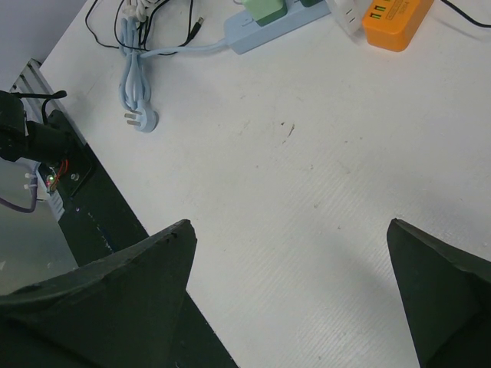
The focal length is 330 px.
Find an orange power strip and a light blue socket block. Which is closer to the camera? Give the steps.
Orange power strip: pixel (393, 19), depth ≈ 32.9 cm
Light blue socket block: pixel (245, 34), depth ≈ 42.1 cm
Depths: 32.9 < 42.1
Closer to the camera: orange power strip
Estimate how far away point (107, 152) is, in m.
0.53
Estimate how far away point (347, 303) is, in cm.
31.5
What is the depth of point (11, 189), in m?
0.63
